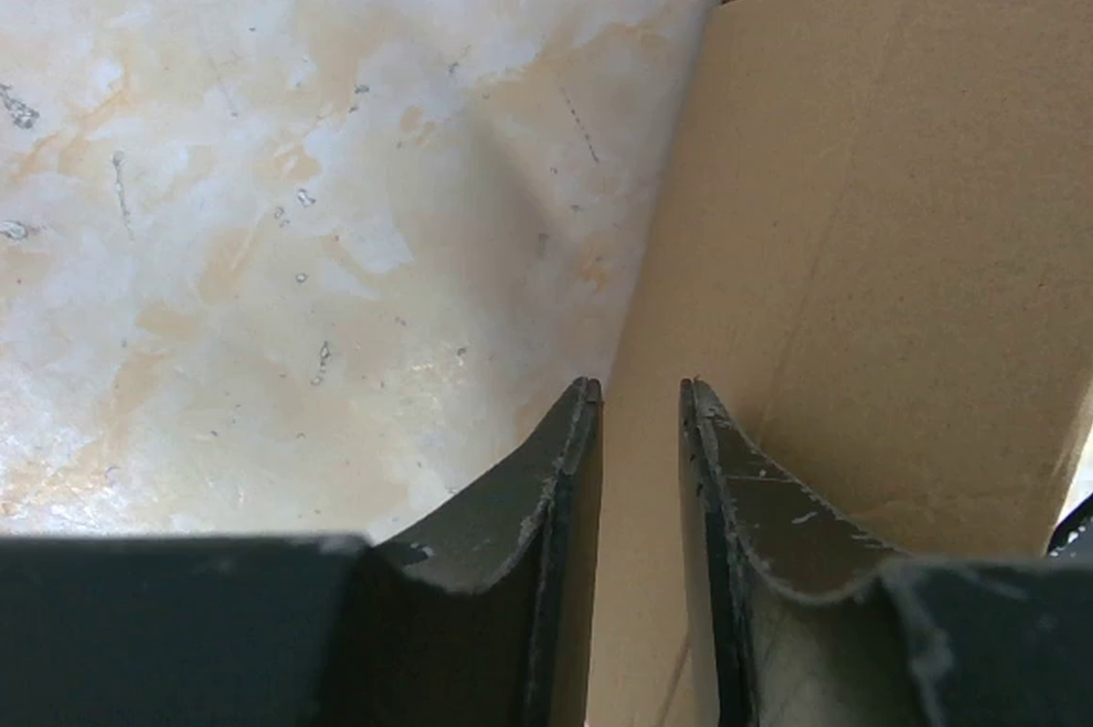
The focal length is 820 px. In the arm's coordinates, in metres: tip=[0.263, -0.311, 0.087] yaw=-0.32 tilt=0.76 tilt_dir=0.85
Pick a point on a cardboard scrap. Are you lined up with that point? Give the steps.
Cardboard scrap: pixel (956, 98)
Spot straight below the gripper: (540, 320)
Error right in the picture ≈ 0.041 m
Error up in the picture ≈ 0.054 m
Picture right, in the arm's axes = (cos(yaw), sin(yaw)) = (cos(-0.32), sin(-0.32)) = (0.949, -0.315)
Picture up, in the arm's axes = (-sin(yaw), cos(yaw)) = (0.315, 0.949)
Move = error right × picture right + error up × picture up = 0.041 × (0.949, -0.315) + 0.054 × (0.315, 0.949) = (0.056, 0.038) m
New position = tip + move = (0.263, -0.311) + (0.056, 0.038) = (0.319, -0.273) m
Distance to move = √(0.056² + 0.038²) = 0.068 m
Lined up (within 0.02 m)? 0.068 ≥ 0.02, so no
